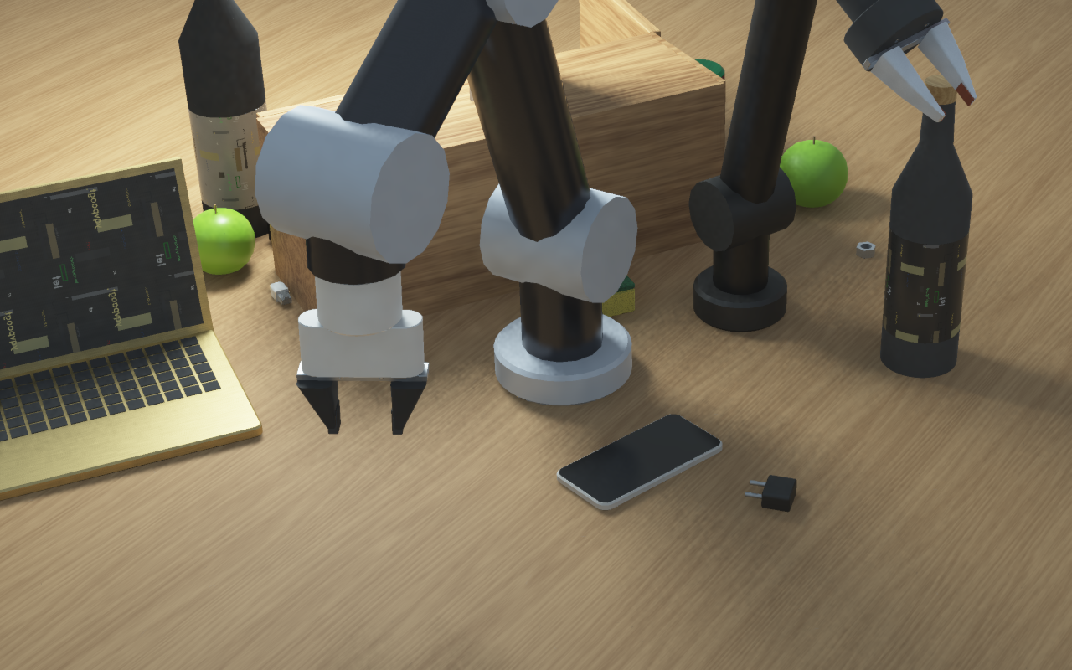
Query: I'd like the distance from the camera to the spot at (x=405, y=173). Answer in meters.
Result: 1.42 m
Query: For this image, is the phone at (x=638, y=461) less than 0.7 m away from the camera? (Y/N)
Result: N
Query: How far is the bottle at (x=927, y=249) from me, looking through this camera, in meters?
Result: 1.74 m
Query: Could you check if the laptop at (x=107, y=332) is closer to the camera than 3.7 m? (Y/N)
Result: Y
Query: Distance of the spot at (x=457, y=265) from the lens, in meters?
Result: 1.94 m
Query: In this image, which is closer: the spot at (x=856, y=567) or the plug at (x=280, y=293)?
Result: the spot at (x=856, y=567)
Query: Which is the far one, the spot at (x=730, y=95) or the spot at (x=562, y=396)?
Result: the spot at (x=730, y=95)
